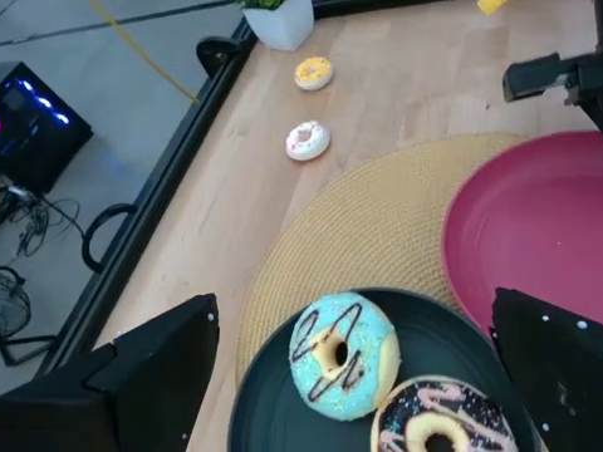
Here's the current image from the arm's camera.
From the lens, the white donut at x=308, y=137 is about 43.5 cm away.
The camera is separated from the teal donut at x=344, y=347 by 28.6 cm.
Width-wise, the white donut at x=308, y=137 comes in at 4.7 cm.
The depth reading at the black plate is 28.0 cm.
